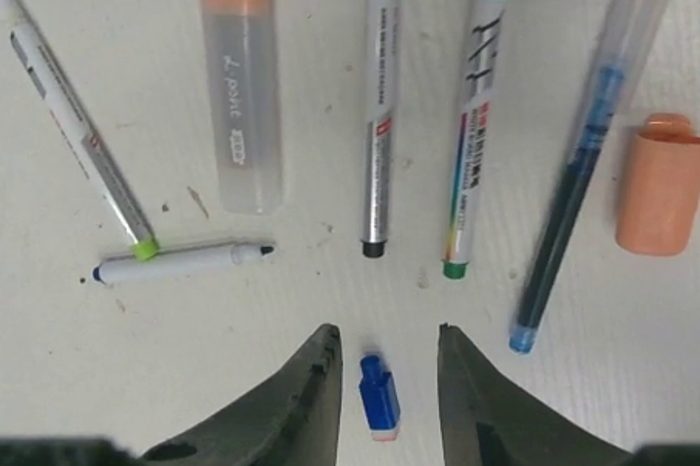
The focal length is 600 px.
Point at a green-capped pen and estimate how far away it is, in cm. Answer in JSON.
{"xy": [479, 91], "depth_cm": 19.8}
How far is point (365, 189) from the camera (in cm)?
22.0
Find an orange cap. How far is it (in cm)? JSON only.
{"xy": [663, 185], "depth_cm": 19.1}
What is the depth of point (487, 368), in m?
0.112
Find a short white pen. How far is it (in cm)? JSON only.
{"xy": [186, 261], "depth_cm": 25.7}
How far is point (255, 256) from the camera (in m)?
0.247
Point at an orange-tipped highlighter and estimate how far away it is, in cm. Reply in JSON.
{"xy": [241, 84], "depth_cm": 21.0}
